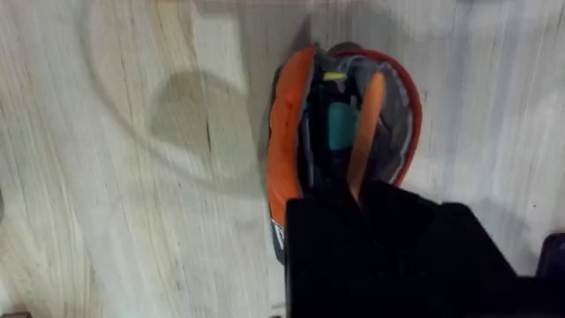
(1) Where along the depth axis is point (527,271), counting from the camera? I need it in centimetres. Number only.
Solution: 40.1
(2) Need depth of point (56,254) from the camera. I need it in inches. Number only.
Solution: 12.8
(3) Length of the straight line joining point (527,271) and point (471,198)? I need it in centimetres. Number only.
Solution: 14.4
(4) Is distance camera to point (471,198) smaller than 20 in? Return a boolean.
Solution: True
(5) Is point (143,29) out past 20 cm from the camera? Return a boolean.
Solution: True
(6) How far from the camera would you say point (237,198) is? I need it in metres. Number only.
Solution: 0.325
